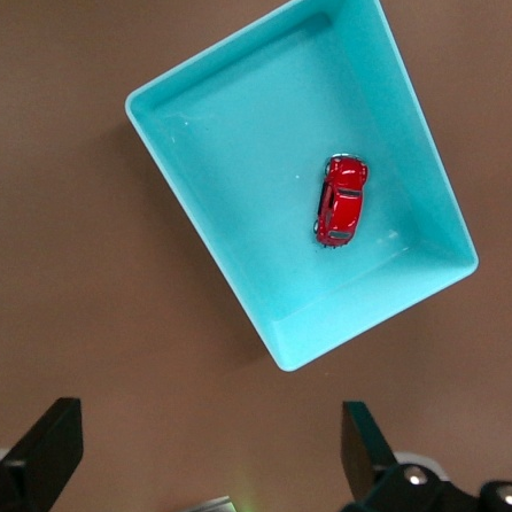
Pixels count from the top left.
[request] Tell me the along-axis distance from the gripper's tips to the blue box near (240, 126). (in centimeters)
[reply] 31 centimeters.
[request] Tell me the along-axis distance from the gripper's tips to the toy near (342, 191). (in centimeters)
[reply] 30 centimeters.
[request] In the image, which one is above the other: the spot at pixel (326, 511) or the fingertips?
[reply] The fingertips.
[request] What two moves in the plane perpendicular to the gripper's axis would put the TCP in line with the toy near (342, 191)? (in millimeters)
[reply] Right by 112 millimeters / up by 85 millimeters.
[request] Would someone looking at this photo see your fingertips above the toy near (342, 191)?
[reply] No.
